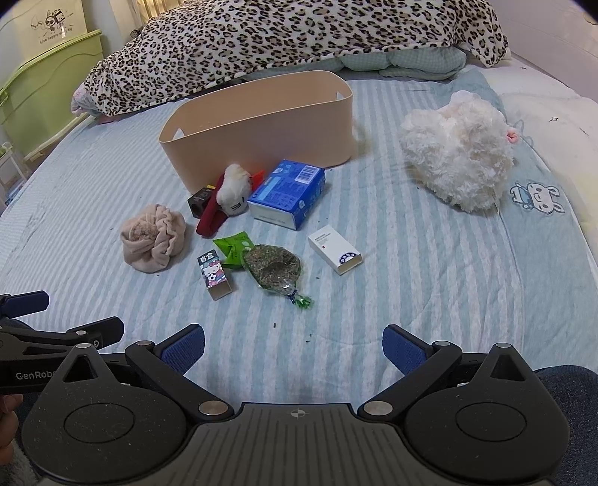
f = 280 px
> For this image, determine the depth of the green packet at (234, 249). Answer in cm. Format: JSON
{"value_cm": 31.5}
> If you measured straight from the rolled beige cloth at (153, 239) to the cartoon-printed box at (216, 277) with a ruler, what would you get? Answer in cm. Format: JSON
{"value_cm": 10.9}
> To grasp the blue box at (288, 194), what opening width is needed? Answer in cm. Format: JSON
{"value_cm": 7.4}
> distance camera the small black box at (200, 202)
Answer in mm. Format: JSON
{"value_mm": 367}
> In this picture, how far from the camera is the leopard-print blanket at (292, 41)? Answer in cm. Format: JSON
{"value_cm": 58.7}
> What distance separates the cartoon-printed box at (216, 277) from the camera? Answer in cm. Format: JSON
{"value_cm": 29.0}
